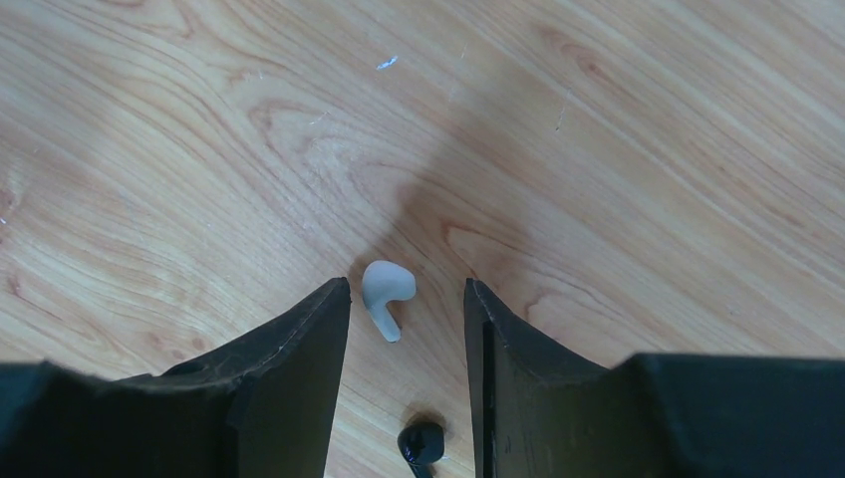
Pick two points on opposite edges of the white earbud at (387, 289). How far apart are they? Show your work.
Physical size ≈ 2.4 cm
Edge pixels: (375, 324), (396, 264)
Size in pixels = √((396 − 375)² + (324 − 264)²) = 64 px
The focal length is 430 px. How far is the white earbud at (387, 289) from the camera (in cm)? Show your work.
Depth = focal length × physical size ÷ size in pixels = 430 × 2.4 ÷ 64 = 16.1 cm
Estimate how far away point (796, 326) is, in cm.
14.5
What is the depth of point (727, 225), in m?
0.139
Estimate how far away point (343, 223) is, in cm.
15.1
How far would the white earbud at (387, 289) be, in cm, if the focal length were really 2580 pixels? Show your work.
Depth = focal length × physical size ÷ size in pixels = 2580 × 2.4 ÷ 64 = 96.8 cm
